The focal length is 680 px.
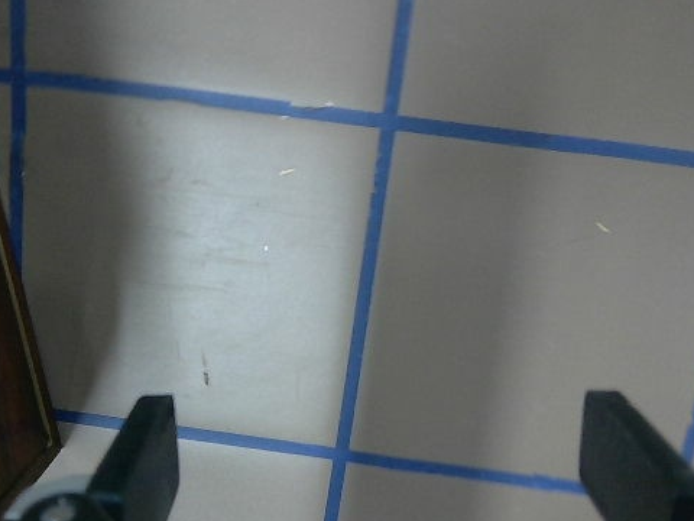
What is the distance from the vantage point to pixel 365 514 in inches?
19.52

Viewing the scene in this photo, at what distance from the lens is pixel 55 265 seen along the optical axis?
450 mm

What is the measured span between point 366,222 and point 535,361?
0.15 metres

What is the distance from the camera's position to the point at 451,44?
0.41m

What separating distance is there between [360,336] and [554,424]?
148 millimetres

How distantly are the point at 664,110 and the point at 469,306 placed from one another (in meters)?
0.17

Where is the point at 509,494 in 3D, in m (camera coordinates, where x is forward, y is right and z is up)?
(0.489, 0.116, -0.167)

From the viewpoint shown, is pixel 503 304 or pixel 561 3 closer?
pixel 561 3

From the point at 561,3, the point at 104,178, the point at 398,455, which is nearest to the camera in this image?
the point at 561,3

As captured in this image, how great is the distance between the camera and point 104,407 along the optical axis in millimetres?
477

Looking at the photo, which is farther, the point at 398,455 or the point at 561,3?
the point at 398,455

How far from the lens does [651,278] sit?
1.464ft

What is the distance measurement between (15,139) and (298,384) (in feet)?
0.81

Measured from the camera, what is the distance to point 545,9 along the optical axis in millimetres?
405

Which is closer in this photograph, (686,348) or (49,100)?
(49,100)

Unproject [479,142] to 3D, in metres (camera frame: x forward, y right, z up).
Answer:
(0.426, 0.083, 0.074)

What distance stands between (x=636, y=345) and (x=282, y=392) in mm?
242

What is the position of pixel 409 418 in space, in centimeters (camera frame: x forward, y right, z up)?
(47.6, 4.4, -11.0)

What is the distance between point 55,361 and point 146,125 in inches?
7.02

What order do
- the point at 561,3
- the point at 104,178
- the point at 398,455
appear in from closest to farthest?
the point at 561,3 < the point at 104,178 < the point at 398,455

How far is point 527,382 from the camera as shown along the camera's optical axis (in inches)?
18.38

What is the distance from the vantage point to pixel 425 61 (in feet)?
1.36

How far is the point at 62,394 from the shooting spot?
0.47 metres
